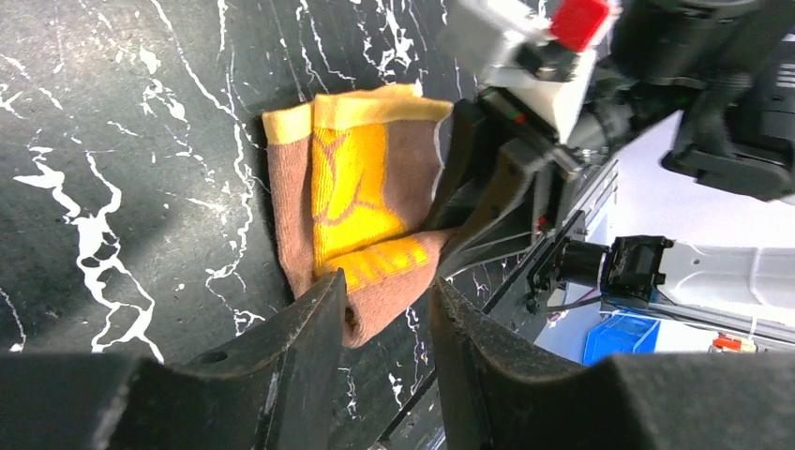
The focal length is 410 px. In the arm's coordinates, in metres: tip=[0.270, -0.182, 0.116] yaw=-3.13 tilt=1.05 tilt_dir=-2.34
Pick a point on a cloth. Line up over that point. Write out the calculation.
Cloth: at (361, 187)
Going straight down, the gripper lands at: (239, 239)
Error right in the picture ≈ 0.074 m
Error up in the picture ≈ 0.022 m
Picture right, in the arm's axes = (cos(yaw), sin(yaw)) = (cos(-3.13), sin(-3.13)) = (-1.000, -0.012)
Picture up, in the arm's axes = (-sin(yaw), cos(yaw)) = (0.012, -1.000)
Move = error right · picture right + error up · picture up = 0.074 · (-1.000, -0.012) + 0.022 · (0.012, -1.000) = (-0.074, -0.023) m
New position = tip + move = (0.270, -0.182) + (-0.074, -0.023) = (0.196, -0.205) m
Distance to move = √((-0.074)² + (-0.023)²) = 0.077 m
Lined up to begin with (within 0.02 m)? 0.077 ≥ 0.02, so no
